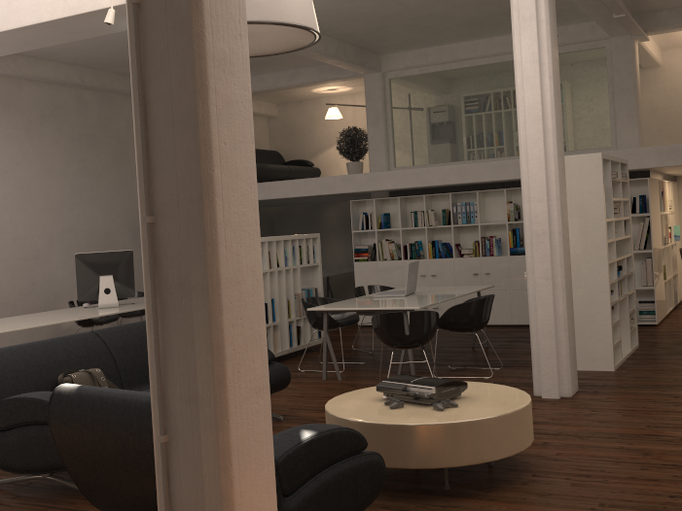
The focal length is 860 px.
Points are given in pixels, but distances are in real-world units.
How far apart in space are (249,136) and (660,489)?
4.11 metres

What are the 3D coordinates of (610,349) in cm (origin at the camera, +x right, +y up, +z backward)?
(332, -116, -1071)

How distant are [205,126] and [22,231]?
1277 centimetres

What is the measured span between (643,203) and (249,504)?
1215cm

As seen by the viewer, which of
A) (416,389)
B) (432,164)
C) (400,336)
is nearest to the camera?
(416,389)

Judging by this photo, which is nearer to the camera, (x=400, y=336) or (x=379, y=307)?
(x=400, y=336)

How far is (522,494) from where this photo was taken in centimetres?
618

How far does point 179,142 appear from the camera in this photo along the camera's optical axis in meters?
3.64

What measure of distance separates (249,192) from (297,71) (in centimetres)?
1443

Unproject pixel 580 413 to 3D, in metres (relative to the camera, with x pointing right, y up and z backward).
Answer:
(2.36, -1.56, -8.58)

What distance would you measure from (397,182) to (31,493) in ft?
33.6

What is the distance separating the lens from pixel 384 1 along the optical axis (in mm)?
12859

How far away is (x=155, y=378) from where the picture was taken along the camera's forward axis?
3770mm

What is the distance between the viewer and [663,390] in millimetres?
9440

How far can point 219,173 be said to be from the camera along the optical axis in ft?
12.0

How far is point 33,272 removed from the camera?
15.5 m

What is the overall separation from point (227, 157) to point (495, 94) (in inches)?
517

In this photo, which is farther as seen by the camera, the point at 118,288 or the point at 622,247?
the point at 118,288

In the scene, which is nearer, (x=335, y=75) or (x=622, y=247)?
(x=622, y=247)

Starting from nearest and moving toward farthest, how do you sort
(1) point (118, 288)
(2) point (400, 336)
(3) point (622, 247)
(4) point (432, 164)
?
(2) point (400, 336), (3) point (622, 247), (1) point (118, 288), (4) point (432, 164)

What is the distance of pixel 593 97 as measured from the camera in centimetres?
1534

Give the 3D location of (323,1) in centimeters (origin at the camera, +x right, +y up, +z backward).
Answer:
(-26, 375, -1264)

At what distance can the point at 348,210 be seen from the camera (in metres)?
21.9
